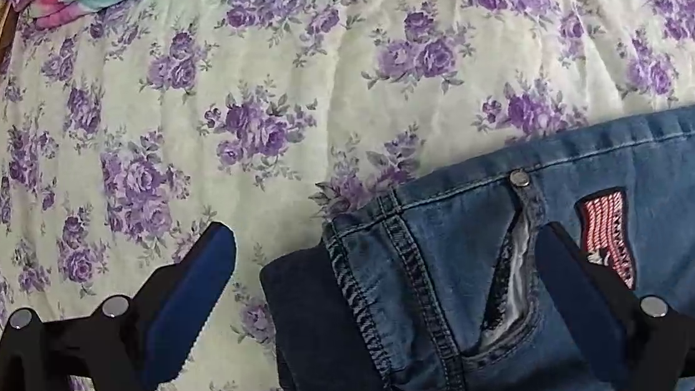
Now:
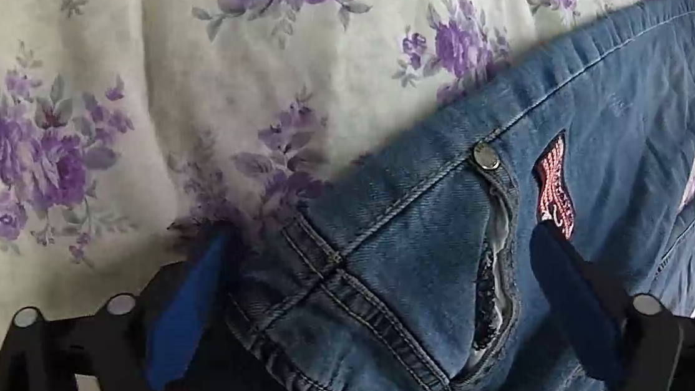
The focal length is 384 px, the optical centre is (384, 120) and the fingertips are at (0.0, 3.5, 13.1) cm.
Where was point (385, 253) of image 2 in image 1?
[429, 217]
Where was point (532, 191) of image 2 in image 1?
[572, 224]
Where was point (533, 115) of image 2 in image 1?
[577, 162]
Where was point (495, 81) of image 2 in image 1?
[551, 136]
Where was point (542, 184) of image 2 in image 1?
[585, 223]
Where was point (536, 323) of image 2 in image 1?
[563, 353]
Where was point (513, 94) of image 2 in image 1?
[561, 145]
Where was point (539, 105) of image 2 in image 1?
[587, 157]
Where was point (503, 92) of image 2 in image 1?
[552, 142]
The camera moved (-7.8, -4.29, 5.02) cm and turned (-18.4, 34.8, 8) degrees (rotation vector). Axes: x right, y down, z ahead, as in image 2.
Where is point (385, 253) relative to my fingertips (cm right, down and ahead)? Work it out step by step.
In image 1: (429, 217)
Lens distortion: small
With the camera's turn undone = (429, 217) rotated by (18.4, -34.8, -8) degrees = (186, 102)
Shift in x = 186 - 385 = -199 px
Pixels from centre = 186 - 384 = -198 px
Depth = (focal length * move right - pixels from centre * move ahead) / shift = (384 * (-7.8) - (-198) * 5.02) / (-199) = (-2995.2 - (-993.96)) / (-199) = -2001.24 / (-199) = 10.1 cm
Right of the camera = (x - centre x) * depth / focal length = (385 - 384) * 10.1 / 384 = 0.0 cm
Down from the camera = (y - centre y) * depth / focal length = (253 - 120) * 10.1 / 384 = 3.5 cm
Offset = (right, down, depth) - fingertips = (0.0, 3.5, 10.1) - (0.0, 3.5, 13.1) = (0.0, 0.0, -3.0) cm
Between the fingers? maybe
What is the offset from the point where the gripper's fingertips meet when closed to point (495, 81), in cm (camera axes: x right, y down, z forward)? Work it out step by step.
In image 1: (551, 136)
Lens distortion: small
With the camera's turn undone = (551, 136) rotated by (18.4, -34.8, -8) degrees = (299, 3)
Shift in x = 299 - 495 = -196 px
Pixels from centre = 299 - 384 = -85 px
Depth = (focal length * move right - pixels from centre * move ahead) / shift = (384 * (-7.8) - (-85) * 5.02) / (-196) = (-2995.2 - (-426.7)) / (-196) = -2568.5 / (-196) = 13.1 cm
Right of the camera = (x - centre x) * depth / focal length = (495 - 384) * 13.1 / 384 = 3.8 cm
Down from the camera = (y - centre y) * depth / focal length = (81 - 120) * 13.1 / 384 = -1.3 cm
Offset = (right, down, depth) - fingertips = (3.8, -1.3, 13.1) - (0.0, 3.5, 13.1) = (3.8, -4.8, 0.0) cm
Between the fingers? no
